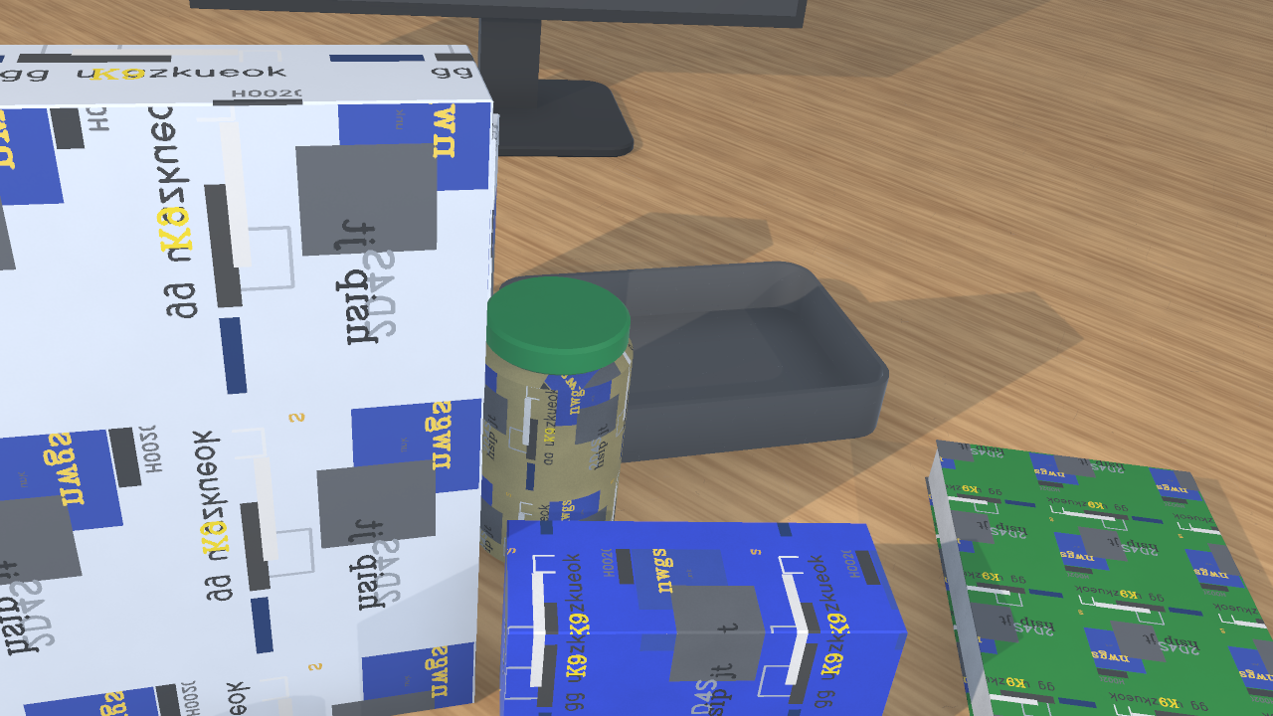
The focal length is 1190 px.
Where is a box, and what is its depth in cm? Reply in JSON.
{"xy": [695, 620], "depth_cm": 48.3}
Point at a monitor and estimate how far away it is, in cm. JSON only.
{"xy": [515, 57], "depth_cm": 111.2}
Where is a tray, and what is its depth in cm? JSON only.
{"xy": [739, 355], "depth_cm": 82.5}
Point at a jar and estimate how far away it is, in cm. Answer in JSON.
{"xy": [553, 405], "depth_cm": 56.7}
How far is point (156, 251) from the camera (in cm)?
39.2
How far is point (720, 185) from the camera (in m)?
1.062
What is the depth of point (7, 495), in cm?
42.7
